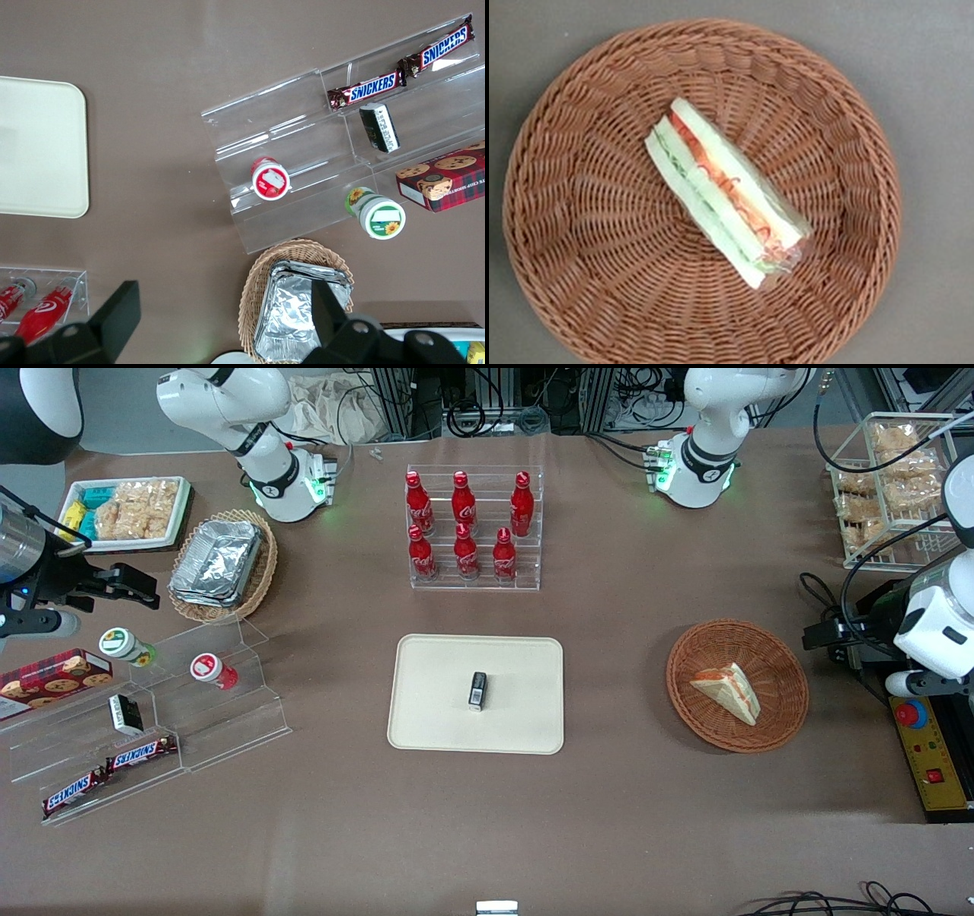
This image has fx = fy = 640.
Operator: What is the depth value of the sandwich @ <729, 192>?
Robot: 426 millimetres
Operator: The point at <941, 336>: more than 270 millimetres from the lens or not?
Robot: Yes
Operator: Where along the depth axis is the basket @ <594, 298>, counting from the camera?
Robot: 529 millimetres
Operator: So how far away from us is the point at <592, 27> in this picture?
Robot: 500 millimetres
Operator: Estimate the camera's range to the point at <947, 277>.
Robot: 548 millimetres
